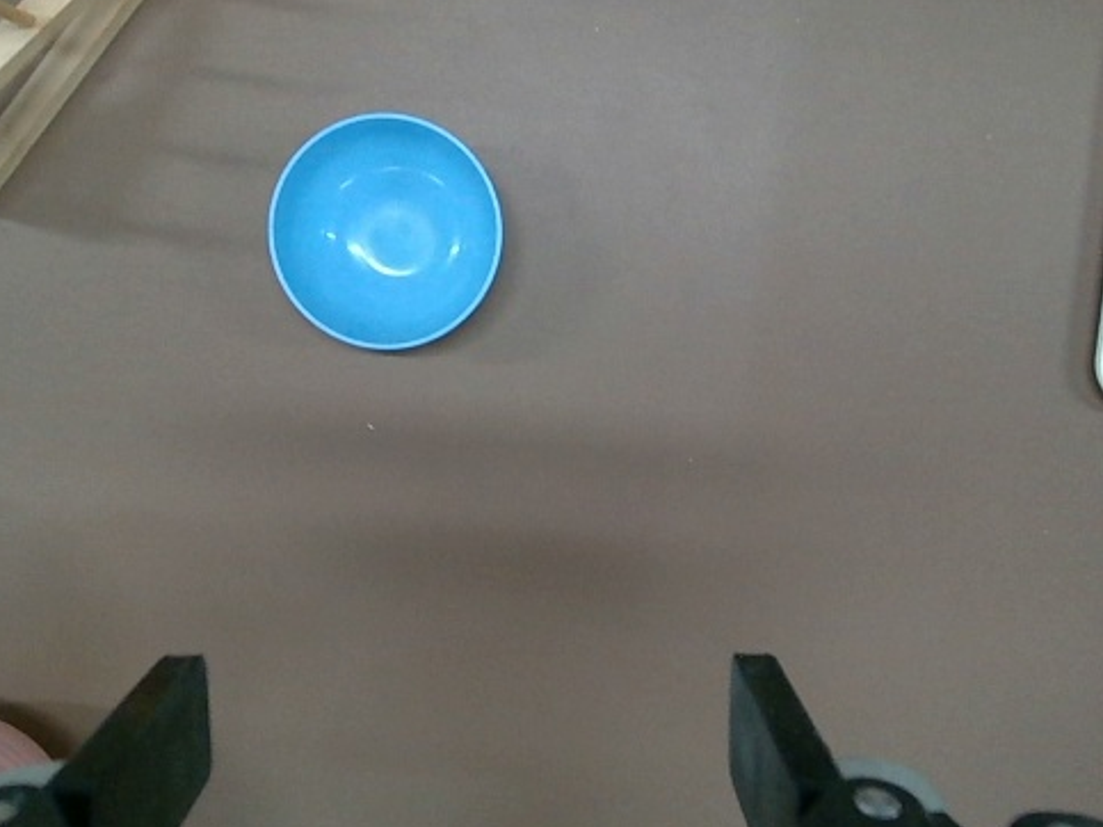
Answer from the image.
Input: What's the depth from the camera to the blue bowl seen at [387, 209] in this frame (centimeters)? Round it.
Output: around 54 centimeters
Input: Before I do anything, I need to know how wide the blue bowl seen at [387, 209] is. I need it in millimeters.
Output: around 134 millimeters
